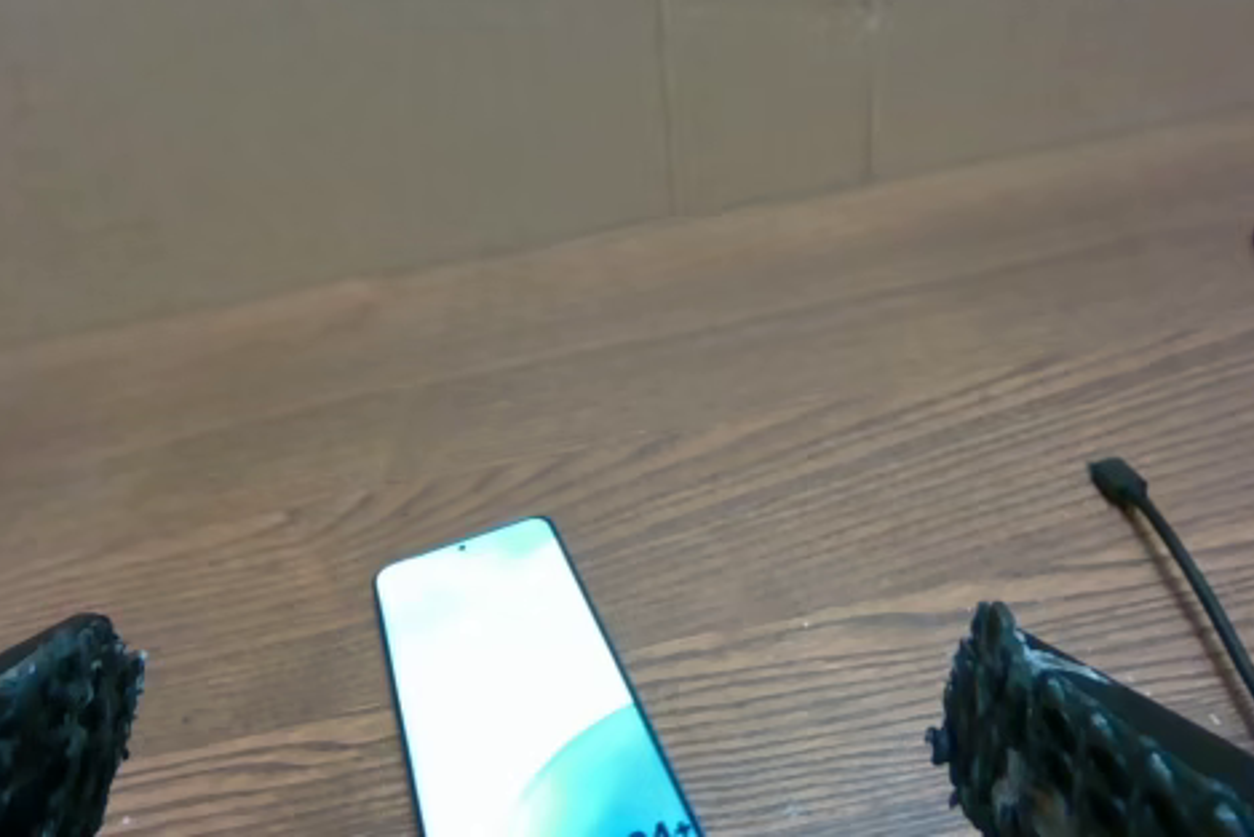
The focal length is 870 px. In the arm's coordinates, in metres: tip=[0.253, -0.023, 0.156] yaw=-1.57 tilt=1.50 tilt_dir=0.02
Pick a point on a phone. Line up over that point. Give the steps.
Phone: at (509, 693)
Going straight down, the gripper lands: below the image
Offset right in the image ~ -0.036 m
Offset up in the image ~ 0.126 m
Image right, in the arm's axes = (cos(yaw), sin(yaw)) = (cos(-1.57), sin(-1.57)) = (0.001, -1.000)
Image up, in the arm's axes = (-sin(yaw), cos(yaw)) = (1.000, 0.001)
Move = offset right * image right + offset up * image up = -0.036 * (0.001, -1.000) + 0.126 * (1.000, 0.001) = (0.126, 0.036) m
New position = tip + move = (0.253, -0.023) + (0.126, 0.036) = (0.379, 0.013) m
Length of the move = sqrt(0.126**2 + 0.036**2) = 0.131 m
Lined up to begin with (within 0.02 m)? 0.131 >= 0.02, so no
